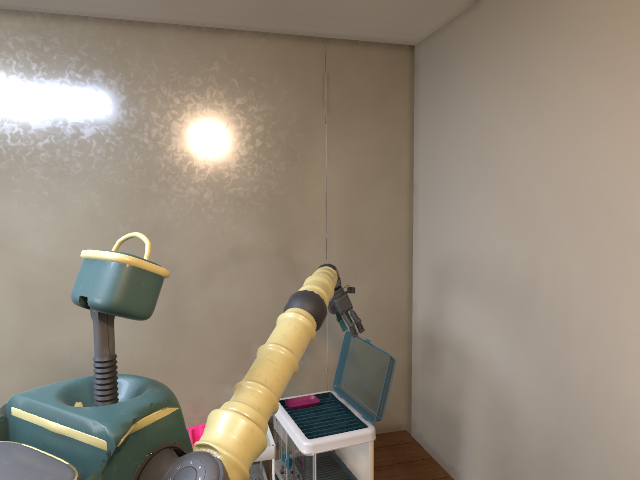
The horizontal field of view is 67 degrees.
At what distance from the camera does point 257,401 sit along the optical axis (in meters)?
0.98

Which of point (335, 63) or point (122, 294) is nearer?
point (122, 294)

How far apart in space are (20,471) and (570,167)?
4.657ft

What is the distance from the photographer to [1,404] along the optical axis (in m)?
1.84

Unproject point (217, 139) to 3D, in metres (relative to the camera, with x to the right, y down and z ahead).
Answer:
(-0.424, -0.416, 1.988)

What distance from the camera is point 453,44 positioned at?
1.88 m

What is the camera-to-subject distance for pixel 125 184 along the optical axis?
190.6cm

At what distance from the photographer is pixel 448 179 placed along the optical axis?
1.94 m

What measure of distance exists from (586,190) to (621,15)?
426 millimetres

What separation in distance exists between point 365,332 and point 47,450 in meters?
1.52

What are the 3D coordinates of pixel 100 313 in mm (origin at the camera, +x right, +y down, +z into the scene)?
(-420, 141, 919)

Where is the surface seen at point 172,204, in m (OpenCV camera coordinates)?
(-0.601, -0.145, 1.959)

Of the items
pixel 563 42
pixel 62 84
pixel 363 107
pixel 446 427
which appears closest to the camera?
pixel 563 42

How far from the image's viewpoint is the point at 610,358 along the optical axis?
1215 millimetres

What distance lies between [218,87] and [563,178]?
4.409ft

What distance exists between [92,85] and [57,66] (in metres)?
0.13

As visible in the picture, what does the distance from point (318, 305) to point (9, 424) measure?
0.70 metres

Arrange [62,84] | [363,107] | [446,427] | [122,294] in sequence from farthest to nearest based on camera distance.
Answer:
[363,107]
[446,427]
[62,84]
[122,294]

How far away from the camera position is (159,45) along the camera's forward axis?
1903 mm

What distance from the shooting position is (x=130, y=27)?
73.63 inches

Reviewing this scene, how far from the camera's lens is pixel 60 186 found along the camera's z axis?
6.053 feet

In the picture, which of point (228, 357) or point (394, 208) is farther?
point (394, 208)

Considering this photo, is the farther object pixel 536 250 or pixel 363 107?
pixel 363 107
